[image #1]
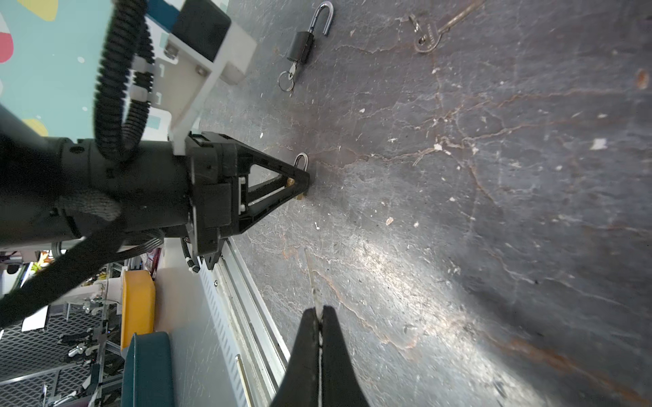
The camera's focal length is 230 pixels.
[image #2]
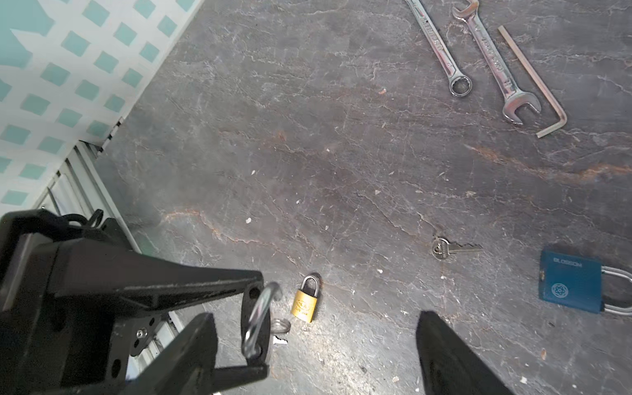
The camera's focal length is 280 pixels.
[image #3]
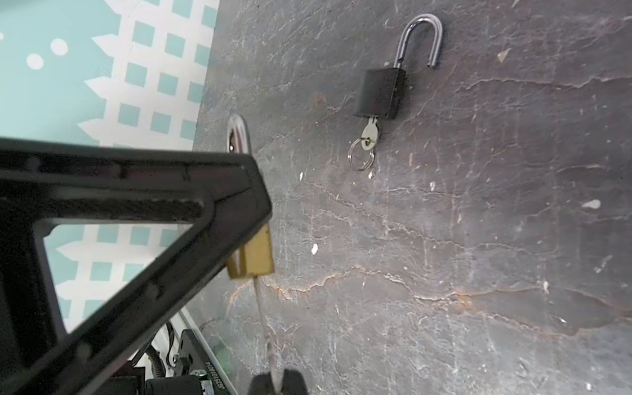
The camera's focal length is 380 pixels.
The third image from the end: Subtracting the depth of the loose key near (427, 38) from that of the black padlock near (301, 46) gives 9.6 cm.
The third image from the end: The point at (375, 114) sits 18.0 cm from the camera.
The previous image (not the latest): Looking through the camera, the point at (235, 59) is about 42.0 cm away.
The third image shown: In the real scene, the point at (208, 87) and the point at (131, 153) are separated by 48.7 cm, point to point.
